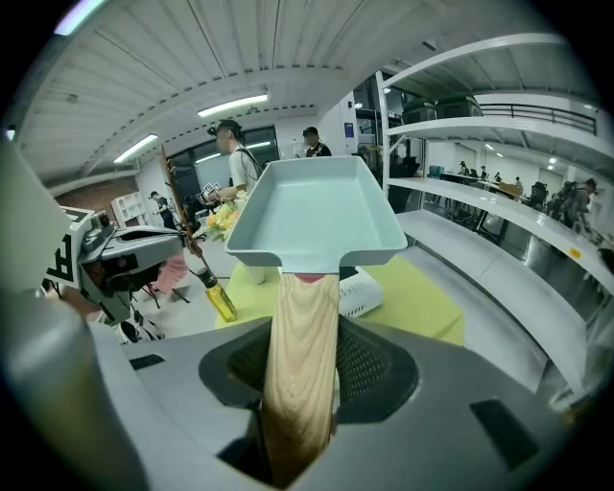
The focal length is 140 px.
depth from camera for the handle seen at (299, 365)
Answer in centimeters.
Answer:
7.6 cm
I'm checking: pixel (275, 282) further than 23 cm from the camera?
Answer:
yes
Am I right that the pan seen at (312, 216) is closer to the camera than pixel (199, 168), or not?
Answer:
yes
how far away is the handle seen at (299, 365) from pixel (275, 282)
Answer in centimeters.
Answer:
52.1 cm
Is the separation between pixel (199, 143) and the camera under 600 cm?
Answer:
yes
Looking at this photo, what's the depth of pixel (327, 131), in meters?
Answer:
3.394 m
